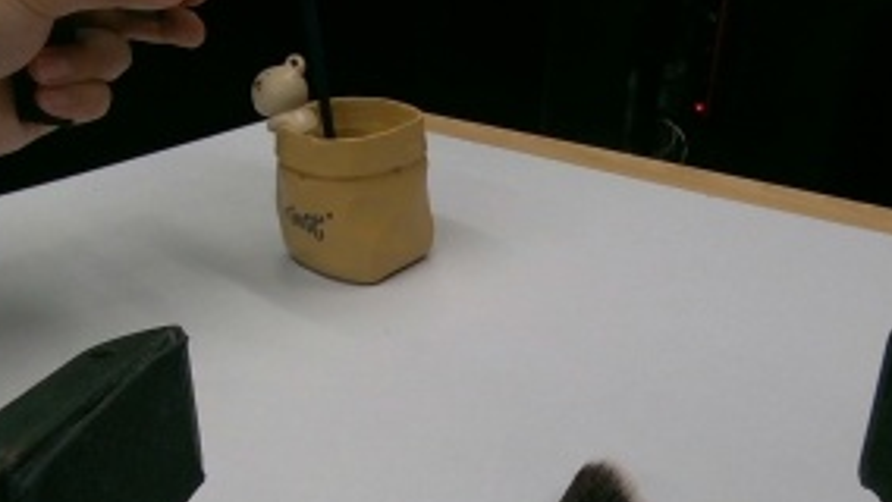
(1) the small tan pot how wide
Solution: 7.4 centimetres
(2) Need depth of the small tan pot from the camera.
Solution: 32.6 centimetres
